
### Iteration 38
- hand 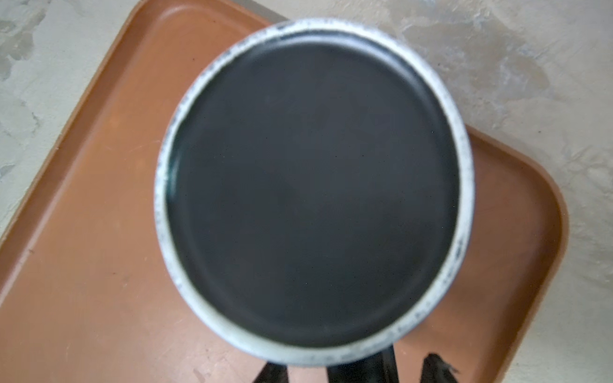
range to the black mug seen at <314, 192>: 79 mm
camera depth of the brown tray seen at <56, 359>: 209 mm
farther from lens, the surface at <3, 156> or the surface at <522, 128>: the surface at <3, 156>

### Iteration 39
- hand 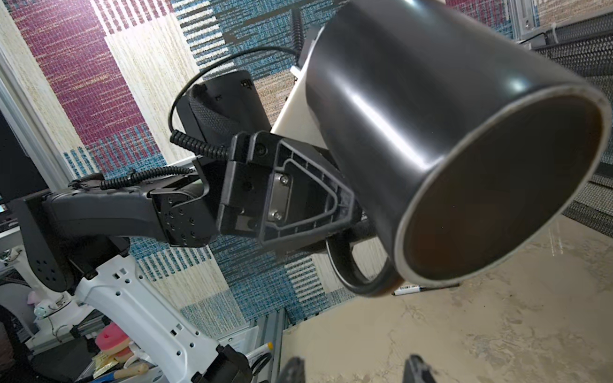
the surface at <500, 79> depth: 75 mm
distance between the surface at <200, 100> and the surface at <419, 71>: 221 mm
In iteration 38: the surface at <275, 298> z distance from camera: 77 mm

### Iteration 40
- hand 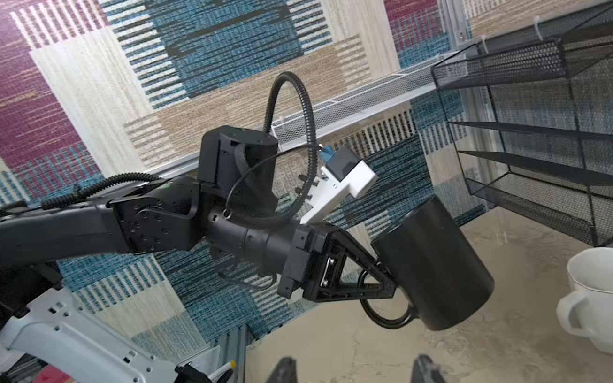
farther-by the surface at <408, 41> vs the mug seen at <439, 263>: 463 mm

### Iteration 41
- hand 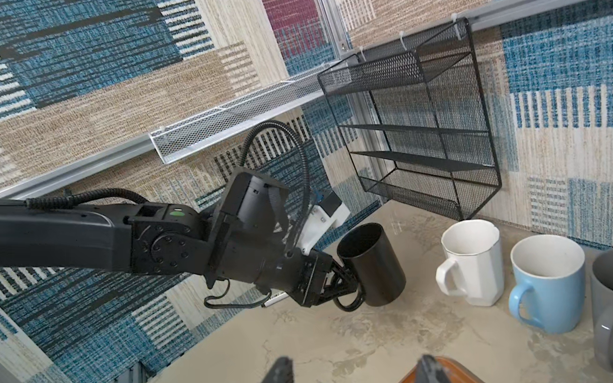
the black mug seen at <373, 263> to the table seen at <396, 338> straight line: 135 mm
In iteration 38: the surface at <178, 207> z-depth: 87 mm
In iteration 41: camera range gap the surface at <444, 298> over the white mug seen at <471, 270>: 86 mm

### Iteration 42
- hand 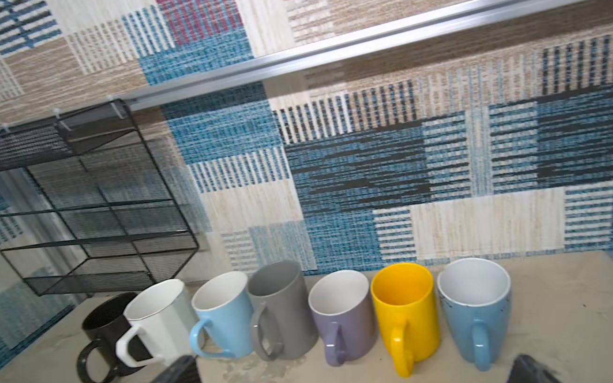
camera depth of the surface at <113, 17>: 591 mm
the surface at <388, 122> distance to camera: 522 mm
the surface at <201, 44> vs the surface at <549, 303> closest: the surface at <549, 303>
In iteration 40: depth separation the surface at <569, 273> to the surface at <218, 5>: 313 mm
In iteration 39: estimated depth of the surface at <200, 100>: 274 mm

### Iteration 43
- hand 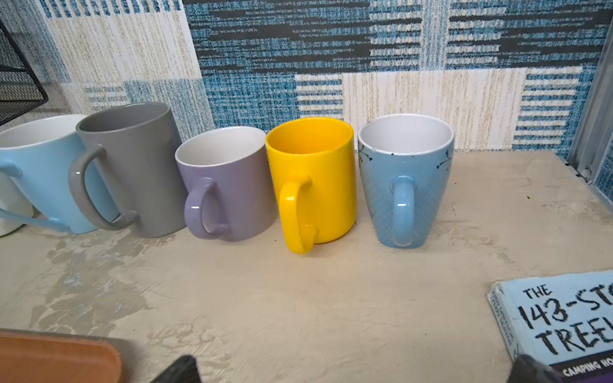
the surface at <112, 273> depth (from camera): 333 mm
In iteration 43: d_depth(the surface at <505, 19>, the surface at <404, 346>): 154 mm
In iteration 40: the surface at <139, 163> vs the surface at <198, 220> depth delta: 373 mm
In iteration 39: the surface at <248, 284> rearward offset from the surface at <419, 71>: 718 mm
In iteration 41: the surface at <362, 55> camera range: 741 mm
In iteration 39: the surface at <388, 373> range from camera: 506 mm
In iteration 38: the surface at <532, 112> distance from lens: 153 mm
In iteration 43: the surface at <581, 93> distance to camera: 384 mm
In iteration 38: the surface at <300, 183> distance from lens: 80 mm
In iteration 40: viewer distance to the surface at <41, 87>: 665 mm
